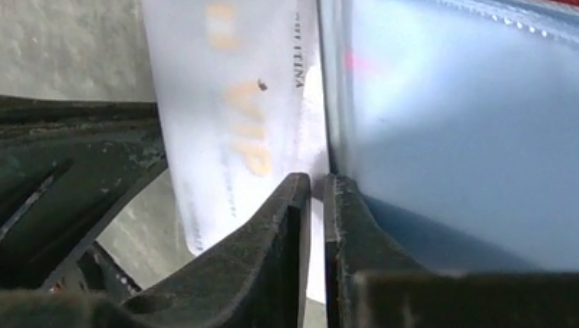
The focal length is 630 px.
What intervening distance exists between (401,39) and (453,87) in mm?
13

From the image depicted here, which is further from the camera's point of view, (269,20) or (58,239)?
(58,239)

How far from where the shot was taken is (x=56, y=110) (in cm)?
19.1

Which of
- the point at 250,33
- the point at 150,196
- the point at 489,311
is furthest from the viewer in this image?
the point at 150,196

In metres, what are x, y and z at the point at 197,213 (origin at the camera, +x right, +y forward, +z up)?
(-0.027, 0.191, -0.014)

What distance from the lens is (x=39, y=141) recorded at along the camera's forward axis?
174 mm

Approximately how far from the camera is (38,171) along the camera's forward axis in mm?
180

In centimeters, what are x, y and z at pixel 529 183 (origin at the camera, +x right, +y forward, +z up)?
(4.0, 10.0, -0.3)

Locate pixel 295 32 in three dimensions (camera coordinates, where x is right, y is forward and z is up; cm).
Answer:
(0.1, 13.0, 2.8)

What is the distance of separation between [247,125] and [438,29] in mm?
66

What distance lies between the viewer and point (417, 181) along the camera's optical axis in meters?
0.119

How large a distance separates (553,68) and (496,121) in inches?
0.56

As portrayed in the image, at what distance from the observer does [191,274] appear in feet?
0.298

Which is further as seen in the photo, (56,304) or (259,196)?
(259,196)

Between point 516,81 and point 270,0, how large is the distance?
59 mm

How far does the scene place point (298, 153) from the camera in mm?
146

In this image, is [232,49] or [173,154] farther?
[173,154]

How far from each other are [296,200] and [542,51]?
60 mm

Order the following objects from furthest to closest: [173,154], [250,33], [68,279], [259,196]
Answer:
[68,279]
[173,154]
[259,196]
[250,33]

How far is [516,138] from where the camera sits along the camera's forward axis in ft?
0.324

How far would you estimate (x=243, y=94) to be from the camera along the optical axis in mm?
152

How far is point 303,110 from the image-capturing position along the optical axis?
5.44 inches
